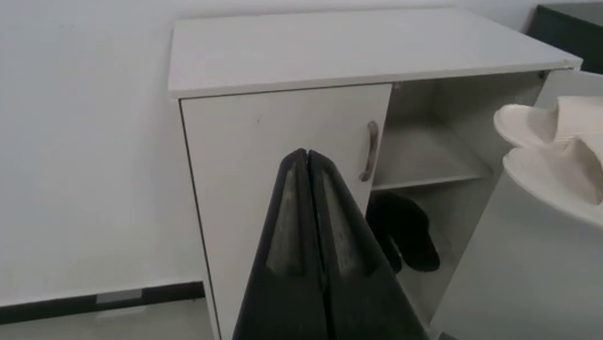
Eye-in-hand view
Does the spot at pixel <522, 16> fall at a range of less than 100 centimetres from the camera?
yes

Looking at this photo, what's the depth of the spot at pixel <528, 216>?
65 centimetres

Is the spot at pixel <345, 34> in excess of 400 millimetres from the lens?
yes

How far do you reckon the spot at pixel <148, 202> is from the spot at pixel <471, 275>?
70 centimetres

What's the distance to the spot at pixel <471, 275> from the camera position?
77 centimetres

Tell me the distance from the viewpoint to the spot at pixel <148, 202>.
81 centimetres

